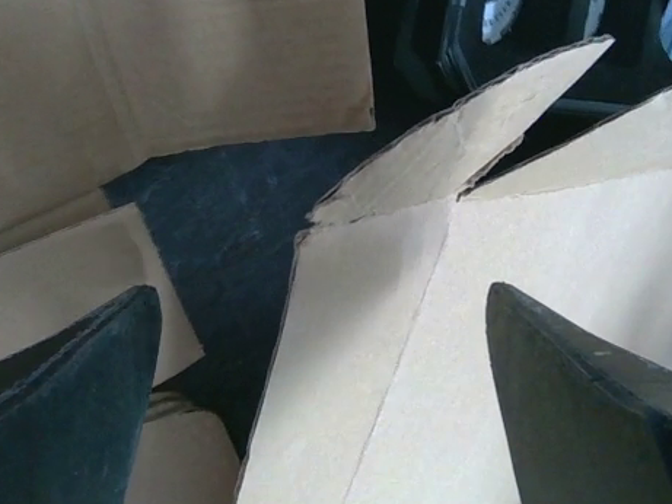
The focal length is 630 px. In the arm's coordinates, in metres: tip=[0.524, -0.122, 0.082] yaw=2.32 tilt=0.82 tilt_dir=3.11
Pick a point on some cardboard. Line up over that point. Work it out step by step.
Cardboard: at (646, 227)
Where the gripper would land: (190, 213)
Error right in the image ≈ 0.219 m
Error up in the image ≈ -0.044 m
Image right, in the arm's axes = (cos(yaw), sin(yaw)) = (cos(2.32), sin(2.32)) = (-0.681, 0.732)
Image up, in the arm's axes = (-sin(yaw), cos(yaw)) = (-0.732, -0.681)
Move = error right × image right + error up × image up = 0.219 × (-0.681, 0.732) + (-0.044) × (-0.732, -0.681) = (-0.117, 0.190) m
Target = tip + move = (0.524, -0.122) + (-0.117, 0.190) = (0.407, 0.068) m
Distance to move = √((-0.117)² + 0.190²) = 0.223 m
Already lined up (within 0.02 m)? 0.223 ≥ 0.02, so no
